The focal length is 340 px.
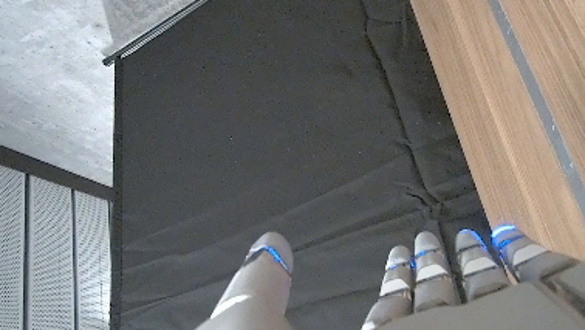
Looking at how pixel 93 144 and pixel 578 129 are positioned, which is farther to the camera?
pixel 93 144

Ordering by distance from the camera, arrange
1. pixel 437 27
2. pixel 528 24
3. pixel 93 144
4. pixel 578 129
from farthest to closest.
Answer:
pixel 93 144
pixel 437 27
pixel 528 24
pixel 578 129

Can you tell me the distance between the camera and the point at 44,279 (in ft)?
5.06

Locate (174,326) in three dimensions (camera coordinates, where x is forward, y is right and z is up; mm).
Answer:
(773, -261, -335)

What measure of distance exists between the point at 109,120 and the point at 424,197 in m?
1.39

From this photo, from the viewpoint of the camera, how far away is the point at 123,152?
3.473 ft

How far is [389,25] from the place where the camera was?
76.1 centimetres

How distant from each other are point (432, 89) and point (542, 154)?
425 millimetres

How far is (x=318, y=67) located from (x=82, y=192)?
155.9 cm

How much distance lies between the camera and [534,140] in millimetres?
273

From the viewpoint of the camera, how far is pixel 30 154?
1693mm

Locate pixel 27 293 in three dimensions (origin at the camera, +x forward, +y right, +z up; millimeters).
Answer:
(1466, -1036, -481)

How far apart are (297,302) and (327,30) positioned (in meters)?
0.57

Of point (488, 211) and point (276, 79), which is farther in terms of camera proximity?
point (276, 79)

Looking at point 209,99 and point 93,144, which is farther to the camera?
point 93,144

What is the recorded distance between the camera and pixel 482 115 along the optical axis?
1.293ft

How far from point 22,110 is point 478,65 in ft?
5.29

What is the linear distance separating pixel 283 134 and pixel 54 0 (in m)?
0.76

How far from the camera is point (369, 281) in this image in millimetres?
612

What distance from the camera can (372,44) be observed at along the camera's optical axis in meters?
0.77

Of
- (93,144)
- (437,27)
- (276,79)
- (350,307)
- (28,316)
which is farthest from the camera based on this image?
(93,144)

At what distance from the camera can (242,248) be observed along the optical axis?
767mm

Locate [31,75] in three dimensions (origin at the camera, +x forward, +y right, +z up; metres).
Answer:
(1.323, -0.844, 0.254)
